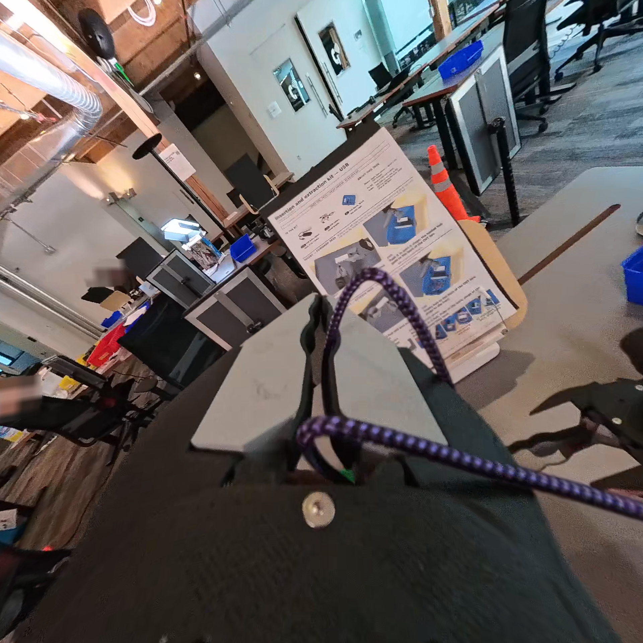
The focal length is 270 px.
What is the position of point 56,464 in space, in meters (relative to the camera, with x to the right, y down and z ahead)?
(-3.482, 1.880, 3.543)

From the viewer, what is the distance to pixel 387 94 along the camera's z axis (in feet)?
11.808

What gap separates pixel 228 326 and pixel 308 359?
0.804 meters

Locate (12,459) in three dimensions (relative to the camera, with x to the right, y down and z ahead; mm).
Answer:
(-5285, 2360, 4620)

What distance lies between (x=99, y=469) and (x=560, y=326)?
12.981ft

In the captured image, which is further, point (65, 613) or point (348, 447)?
point (348, 447)

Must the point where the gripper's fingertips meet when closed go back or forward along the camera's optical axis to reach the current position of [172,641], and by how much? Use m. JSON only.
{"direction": "back", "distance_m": 0.116}

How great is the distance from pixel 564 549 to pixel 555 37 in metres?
5.240

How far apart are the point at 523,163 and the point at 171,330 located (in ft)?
10.089

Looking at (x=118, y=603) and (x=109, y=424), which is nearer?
(x=118, y=603)

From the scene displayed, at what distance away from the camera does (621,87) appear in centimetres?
222.1

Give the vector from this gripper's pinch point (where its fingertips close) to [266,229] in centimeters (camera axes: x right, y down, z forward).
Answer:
(-48.9, -79.4, 222.9)

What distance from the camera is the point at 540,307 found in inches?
24.55

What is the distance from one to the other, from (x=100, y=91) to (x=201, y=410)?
19.173 feet

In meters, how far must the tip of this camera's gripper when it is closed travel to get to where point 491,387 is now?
0.571

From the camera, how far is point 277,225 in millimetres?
541

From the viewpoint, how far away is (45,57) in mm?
3073

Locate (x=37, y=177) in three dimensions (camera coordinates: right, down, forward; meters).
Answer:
(-4.096, -2.073, 3.889)

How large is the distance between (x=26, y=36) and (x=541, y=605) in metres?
5.143

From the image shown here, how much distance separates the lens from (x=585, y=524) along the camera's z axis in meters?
0.384

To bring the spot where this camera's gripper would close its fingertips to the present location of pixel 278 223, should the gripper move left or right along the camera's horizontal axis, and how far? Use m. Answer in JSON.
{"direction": "left", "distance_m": 0.086}

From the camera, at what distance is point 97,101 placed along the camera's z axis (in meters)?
3.484

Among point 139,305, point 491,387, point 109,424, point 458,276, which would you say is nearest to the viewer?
point 458,276

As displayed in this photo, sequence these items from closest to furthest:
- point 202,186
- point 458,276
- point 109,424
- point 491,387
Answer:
point 458,276, point 491,387, point 109,424, point 202,186

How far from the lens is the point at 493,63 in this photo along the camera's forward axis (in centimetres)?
76.3

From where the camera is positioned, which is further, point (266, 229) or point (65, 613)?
point (266, 229)

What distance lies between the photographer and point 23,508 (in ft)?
9.637
